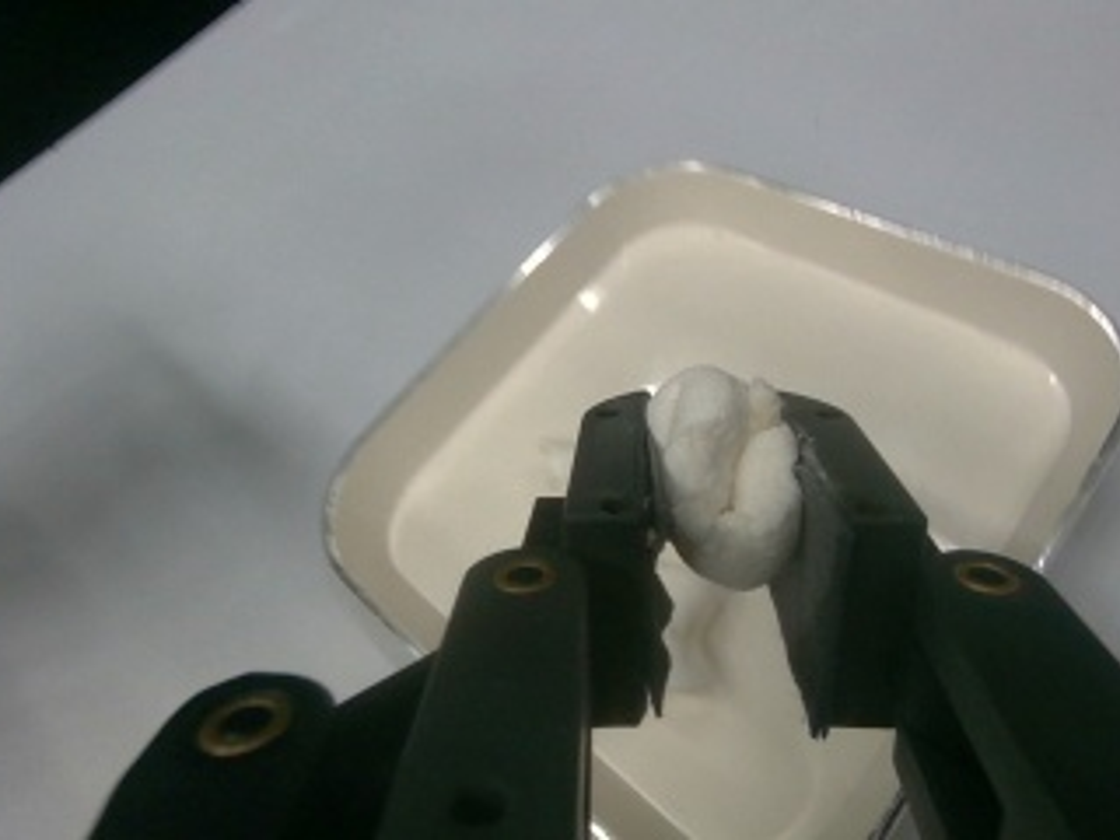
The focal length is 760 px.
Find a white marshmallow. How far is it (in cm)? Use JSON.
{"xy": [726, 477], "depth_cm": 9.4}
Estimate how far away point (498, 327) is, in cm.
21.6
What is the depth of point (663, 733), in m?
0.158
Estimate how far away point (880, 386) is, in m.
0.188
